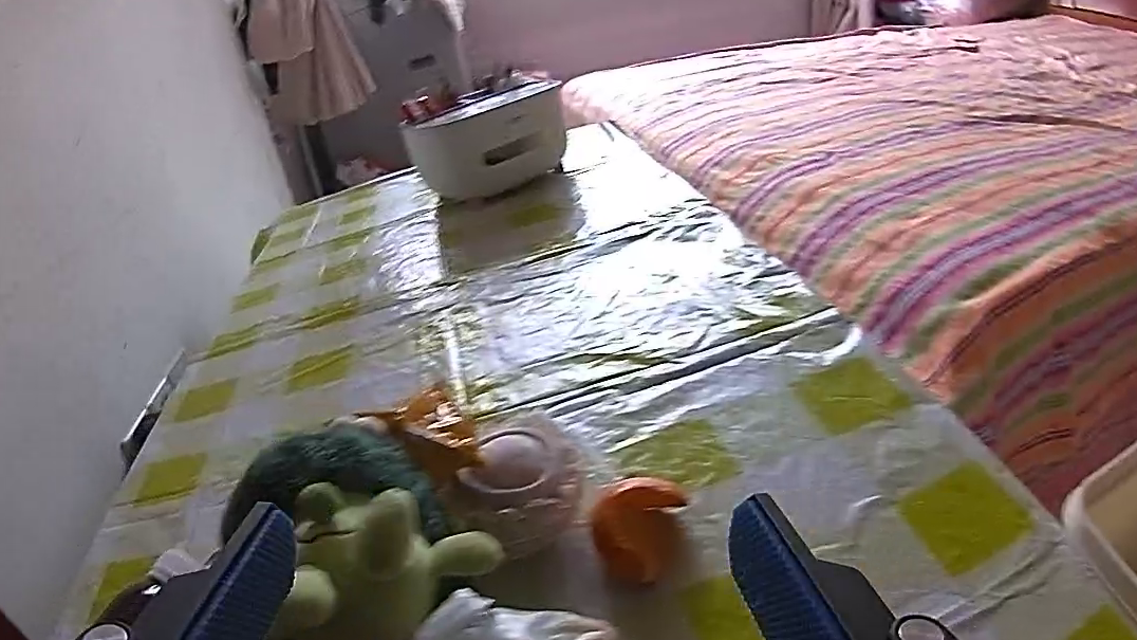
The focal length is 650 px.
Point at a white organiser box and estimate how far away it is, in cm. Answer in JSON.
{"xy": [487, 138], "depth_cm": 76.1}
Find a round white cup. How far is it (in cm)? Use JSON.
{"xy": [519, 481], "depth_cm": 29.6}
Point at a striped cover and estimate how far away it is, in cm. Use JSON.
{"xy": [989, 185], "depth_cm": 49.1}
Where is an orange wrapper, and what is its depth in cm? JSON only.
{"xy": [434, 423], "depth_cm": 28.2}
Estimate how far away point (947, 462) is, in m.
0.27
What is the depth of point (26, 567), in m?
0.47
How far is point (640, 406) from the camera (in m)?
0.38
